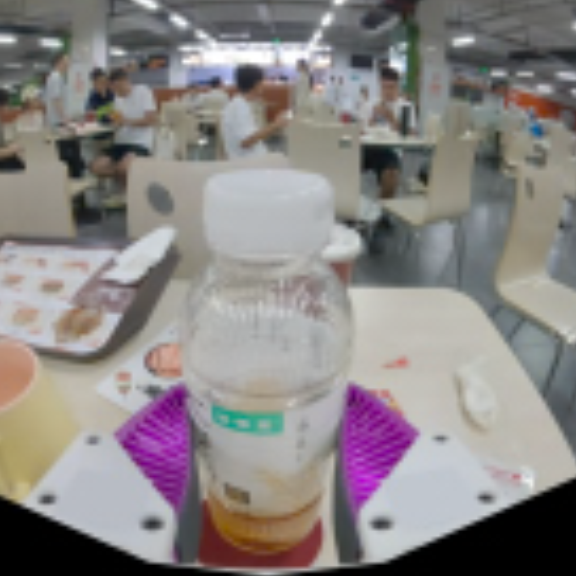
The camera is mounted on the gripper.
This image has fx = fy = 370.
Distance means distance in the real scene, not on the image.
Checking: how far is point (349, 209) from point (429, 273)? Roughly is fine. 873 millimeters.
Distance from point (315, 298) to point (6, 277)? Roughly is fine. 591 millimeters.
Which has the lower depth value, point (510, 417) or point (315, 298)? Point (315, 298).
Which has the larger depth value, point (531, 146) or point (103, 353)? Point (531, 146).
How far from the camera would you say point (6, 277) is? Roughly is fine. 468 millimeters.
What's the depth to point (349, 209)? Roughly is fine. 1710 millimeters.
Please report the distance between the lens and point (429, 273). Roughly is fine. 2256 millimeters.
